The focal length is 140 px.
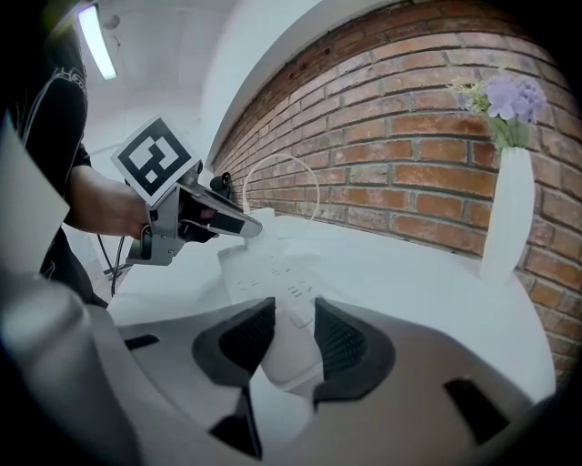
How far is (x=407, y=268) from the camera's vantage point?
0.19 m

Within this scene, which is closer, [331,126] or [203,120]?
[331,126]

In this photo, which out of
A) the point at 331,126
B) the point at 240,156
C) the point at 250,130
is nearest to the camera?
the point at 331,126

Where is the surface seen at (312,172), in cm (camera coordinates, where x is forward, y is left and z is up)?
(47.2, -7.3, 22.5)

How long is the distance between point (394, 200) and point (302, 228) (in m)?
0.28

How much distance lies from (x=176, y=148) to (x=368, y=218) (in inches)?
16.30

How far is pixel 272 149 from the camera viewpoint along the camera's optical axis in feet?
2.07

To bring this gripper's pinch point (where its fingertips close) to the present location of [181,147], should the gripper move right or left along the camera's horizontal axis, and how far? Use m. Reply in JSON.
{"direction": "left", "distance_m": 0.091}

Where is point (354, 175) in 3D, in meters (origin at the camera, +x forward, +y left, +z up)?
(0.353, -0.176, 0.168)

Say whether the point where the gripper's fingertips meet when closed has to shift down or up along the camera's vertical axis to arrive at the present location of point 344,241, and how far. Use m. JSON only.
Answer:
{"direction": "up", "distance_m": 0.034}

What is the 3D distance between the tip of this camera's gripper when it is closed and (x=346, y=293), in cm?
10.8

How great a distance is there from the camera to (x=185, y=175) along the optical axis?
11.2cm

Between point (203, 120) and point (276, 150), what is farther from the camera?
point (203, 120)

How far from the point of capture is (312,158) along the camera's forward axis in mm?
453

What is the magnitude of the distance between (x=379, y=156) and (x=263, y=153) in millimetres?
630

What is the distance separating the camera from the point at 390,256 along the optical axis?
0.785ft

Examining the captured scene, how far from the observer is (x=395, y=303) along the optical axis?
139 millimetres

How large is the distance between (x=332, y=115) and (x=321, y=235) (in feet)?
1.24

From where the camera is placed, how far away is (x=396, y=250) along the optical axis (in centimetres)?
25.3

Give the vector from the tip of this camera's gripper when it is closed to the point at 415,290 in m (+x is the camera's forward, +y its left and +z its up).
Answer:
(0.041, -0.181, -0.027)

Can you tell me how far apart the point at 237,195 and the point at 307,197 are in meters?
0.94

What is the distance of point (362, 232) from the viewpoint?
0.36 metres

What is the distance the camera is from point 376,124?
0.841ft

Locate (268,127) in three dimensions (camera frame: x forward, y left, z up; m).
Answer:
(0.604, 0.123, 0.553)

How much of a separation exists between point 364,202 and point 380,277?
0.23 m

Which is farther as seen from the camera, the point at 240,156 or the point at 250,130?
the point at 240,156

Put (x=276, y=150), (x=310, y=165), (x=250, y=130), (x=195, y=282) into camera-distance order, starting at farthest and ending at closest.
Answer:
(x=250, y=130)
(x=276, y=150)
(x=310, y=165)
(x=195, y=282)
